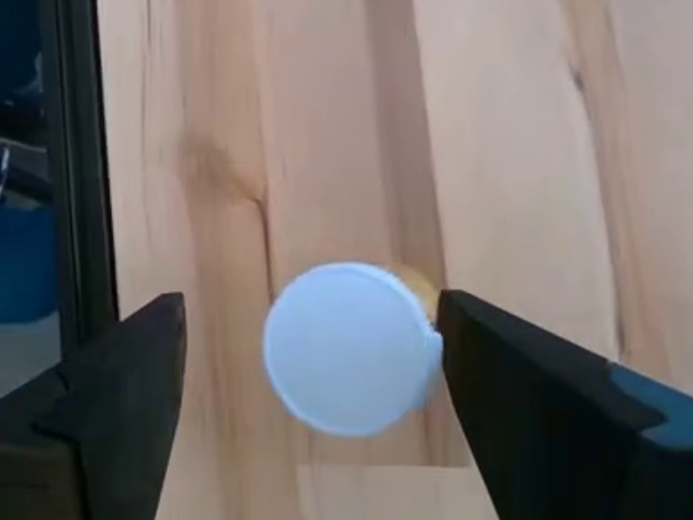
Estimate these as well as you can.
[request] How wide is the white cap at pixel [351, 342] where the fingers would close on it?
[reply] About 2.7 cm
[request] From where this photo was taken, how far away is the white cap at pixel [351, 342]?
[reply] About 9.0 cm
